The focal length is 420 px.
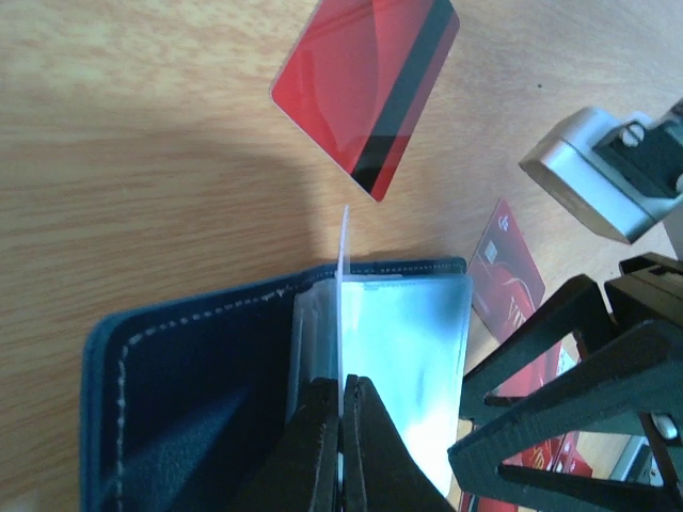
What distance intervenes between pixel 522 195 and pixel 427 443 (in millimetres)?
136

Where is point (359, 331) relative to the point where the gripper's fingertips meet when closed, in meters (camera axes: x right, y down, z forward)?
(0.006, -0.009, 0.035)

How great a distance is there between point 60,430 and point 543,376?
26.7cm

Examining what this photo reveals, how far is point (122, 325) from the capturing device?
9.0 centimetres

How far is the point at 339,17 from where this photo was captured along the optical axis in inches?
4.85

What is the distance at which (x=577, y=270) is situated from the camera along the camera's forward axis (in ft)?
0.97

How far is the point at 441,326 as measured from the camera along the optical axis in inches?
6.27

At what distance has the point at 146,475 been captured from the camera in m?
0.10

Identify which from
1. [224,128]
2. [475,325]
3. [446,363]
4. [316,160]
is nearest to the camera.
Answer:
[224,128]

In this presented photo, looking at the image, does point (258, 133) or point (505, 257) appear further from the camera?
point (505, 257)

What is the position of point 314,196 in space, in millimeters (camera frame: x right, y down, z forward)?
(-7, -17, 124)

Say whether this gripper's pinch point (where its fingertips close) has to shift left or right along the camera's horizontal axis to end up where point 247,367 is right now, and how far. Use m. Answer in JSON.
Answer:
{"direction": "left", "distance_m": 0.025}

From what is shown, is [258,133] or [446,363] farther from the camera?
[446,363]

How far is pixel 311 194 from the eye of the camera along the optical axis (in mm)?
123

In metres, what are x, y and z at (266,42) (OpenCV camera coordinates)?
(-0.019, -0.055, 0.108)

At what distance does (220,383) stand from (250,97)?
0.242 feet

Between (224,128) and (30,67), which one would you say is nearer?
(30,67)

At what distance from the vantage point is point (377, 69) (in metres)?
0.14

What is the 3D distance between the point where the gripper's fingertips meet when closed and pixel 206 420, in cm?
3.7

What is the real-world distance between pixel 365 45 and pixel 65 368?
120mm

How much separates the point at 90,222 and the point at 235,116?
0.04m

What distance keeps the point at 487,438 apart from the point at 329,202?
9.0 cm

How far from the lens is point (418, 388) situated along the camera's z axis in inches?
6.00

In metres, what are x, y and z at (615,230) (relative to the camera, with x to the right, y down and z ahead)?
(0.087, -0.007, 0.130)

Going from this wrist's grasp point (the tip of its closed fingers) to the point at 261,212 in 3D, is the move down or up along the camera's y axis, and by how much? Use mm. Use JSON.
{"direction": "up", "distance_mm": 45}

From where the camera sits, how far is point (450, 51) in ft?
0.53

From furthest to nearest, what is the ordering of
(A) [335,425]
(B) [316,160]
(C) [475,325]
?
(C) [475,325]
(B) [316,160]
(A) [335,425]
